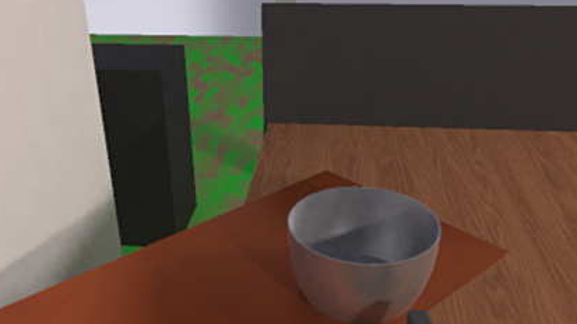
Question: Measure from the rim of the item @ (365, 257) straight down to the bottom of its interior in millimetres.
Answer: 87

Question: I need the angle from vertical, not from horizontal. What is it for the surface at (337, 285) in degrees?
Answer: 7

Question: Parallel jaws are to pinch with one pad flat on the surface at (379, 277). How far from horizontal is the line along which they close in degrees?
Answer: 2

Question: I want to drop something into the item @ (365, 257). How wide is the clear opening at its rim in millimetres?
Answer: 163

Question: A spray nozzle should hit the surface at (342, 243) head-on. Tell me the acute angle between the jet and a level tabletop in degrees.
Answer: 21

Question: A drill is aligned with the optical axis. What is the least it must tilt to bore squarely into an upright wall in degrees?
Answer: 25

